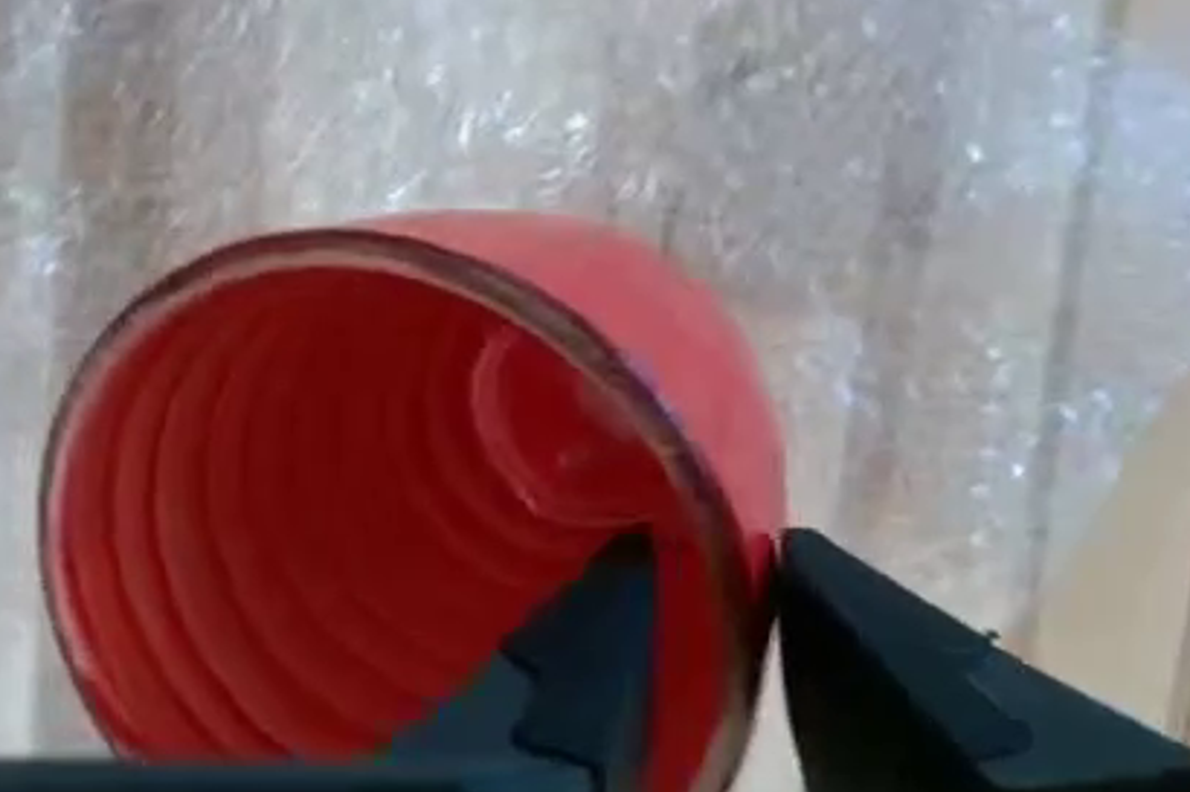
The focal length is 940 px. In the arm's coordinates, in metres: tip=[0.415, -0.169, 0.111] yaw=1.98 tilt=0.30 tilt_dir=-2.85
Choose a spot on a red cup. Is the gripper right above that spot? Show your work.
Red cup: pixel (355, 523)
Where the gripper would land: (668, 477)
Error right in the image: about -0.048 m
Error up in the image: about 0.003 m
Image right, in the arm's axes = (cos(yaw), sin(yaw)) = (cos(1.98), sin(1.98)) = (-0.398, 0.917)
Image up, in the arm's axes = (-sin(yaw), cos(yaw)) = (-0.917, -0.398)
Move = error right * image right + error up * image up = -0.048 * (-0.398, 0.917) + 0.003 * (-0.917, -0.398) = (0.016, -0.045) m
Goal = tip + move = (0.415, -0.169) + (0.016, -0.045) = (0.431, -0.214) m
Length of the move = sqrt(0.016^2 + (-0.045)^2) = 0.048 m
Lined up (within 0.02 m)? 0.048 >= 0.02, so no
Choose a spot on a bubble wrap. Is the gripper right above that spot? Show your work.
Bubble wrap: pixel (59, 82)
Where the gripper would land: (668, 477)
Error right in the image: about -0.128 m
Error up in the image: about 0.086 m
Image right, in the arm's axes = (cos(yaw), sin(yaw)) = (cos(1.98), sin(1.98)) = (-0.398, 0.917)
Image up, in the arm's axes = (-sin(yaw), cos(yaw)) = (-0.917, -0.398)
Move = error right * image right + error up * image up = -0.128 * (-0.398, 0.917) + 0.086 * (-0.917, -0.398) = (-0.028, -0.152) m
Goal = tip + move = (0.415, -0.169) + (-0.028, -0.152) = (0.387, -0.321) m
Length of the move = sqrt((-0.028)^2 + (-0.152)^2) = 0.155 m
Lined up (within 0.02 m)? 0.155 >= 0.02, so no
